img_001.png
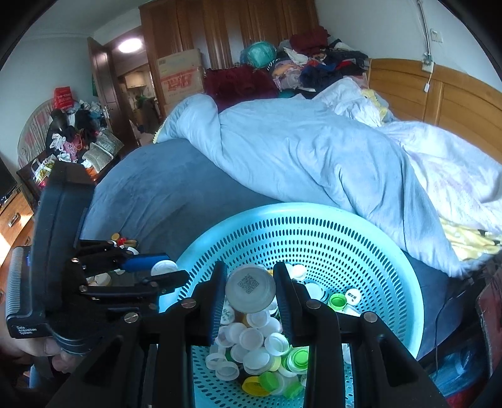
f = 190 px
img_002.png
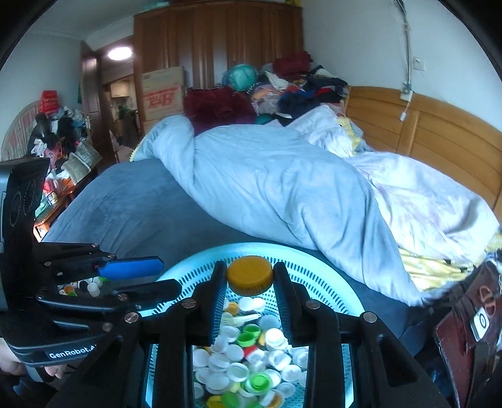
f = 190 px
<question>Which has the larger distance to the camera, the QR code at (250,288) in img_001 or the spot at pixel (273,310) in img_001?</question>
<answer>spot at pixel (273,310) in img_001</answer>
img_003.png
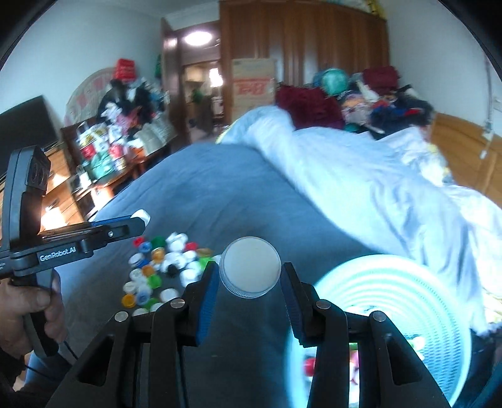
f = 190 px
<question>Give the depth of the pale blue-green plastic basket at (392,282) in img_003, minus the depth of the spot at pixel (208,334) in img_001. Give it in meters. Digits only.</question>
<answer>0.223</answer>
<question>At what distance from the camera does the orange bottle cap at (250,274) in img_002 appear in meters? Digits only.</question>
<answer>0.112</answer>
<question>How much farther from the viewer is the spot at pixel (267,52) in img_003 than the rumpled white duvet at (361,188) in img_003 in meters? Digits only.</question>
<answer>0.885</answer>
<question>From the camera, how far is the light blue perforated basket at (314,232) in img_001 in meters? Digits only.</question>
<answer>0.332</answer>
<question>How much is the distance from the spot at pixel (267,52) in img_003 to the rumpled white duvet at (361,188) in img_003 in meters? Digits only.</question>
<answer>1.863</answer>
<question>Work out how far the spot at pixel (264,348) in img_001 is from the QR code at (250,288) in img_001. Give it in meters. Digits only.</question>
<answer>0.163</answer>
